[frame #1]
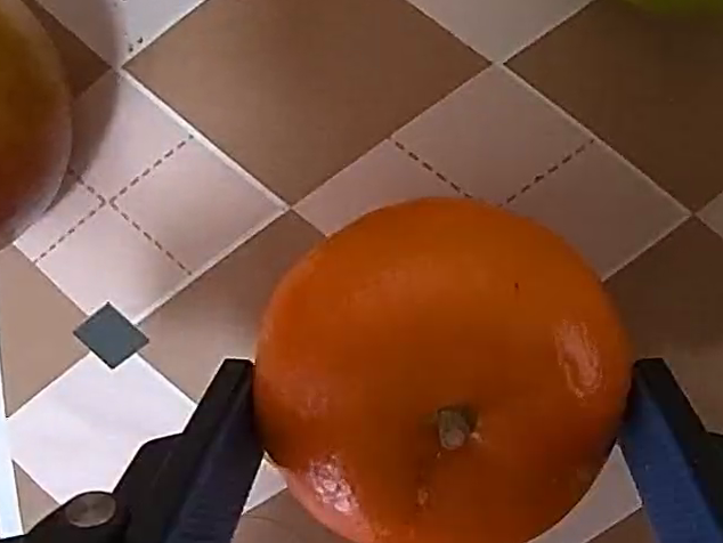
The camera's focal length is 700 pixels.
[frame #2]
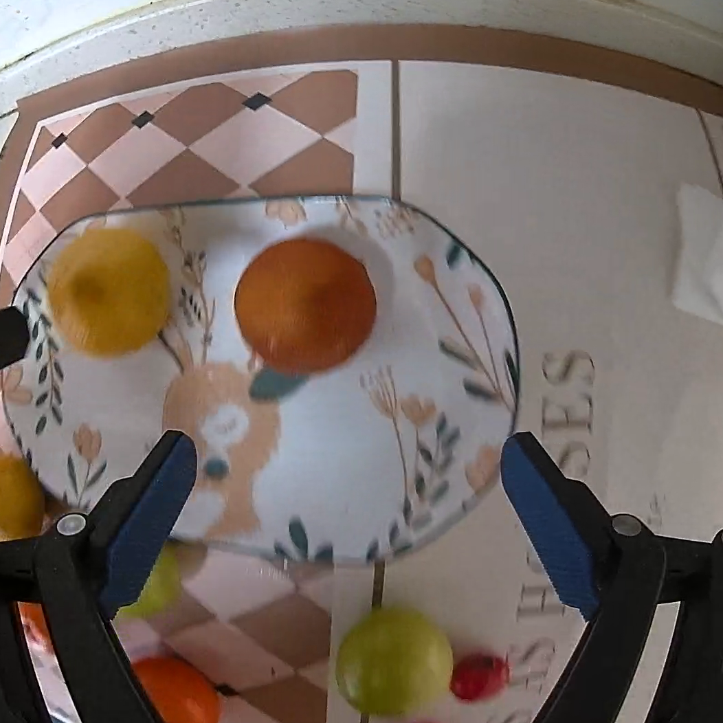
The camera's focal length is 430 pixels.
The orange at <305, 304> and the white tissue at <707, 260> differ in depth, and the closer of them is the orange.
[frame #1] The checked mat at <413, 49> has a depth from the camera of 14 cm.
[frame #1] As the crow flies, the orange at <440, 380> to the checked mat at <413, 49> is 7 cm.
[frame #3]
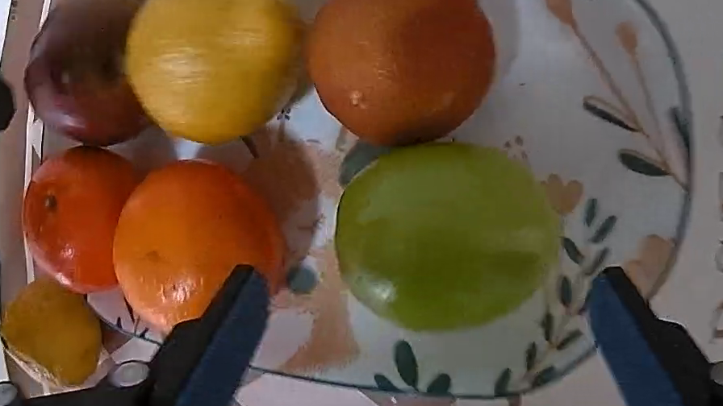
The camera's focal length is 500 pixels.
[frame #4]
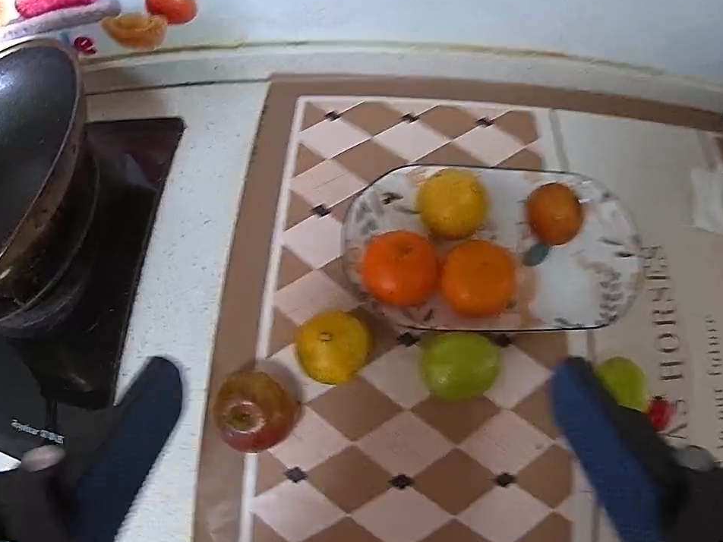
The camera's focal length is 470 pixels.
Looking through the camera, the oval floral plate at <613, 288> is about 38 cm away.
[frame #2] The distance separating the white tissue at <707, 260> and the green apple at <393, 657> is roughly 25 cm.
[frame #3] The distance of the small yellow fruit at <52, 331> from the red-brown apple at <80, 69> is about 13 cm.
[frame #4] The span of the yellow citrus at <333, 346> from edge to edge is 6 cm.
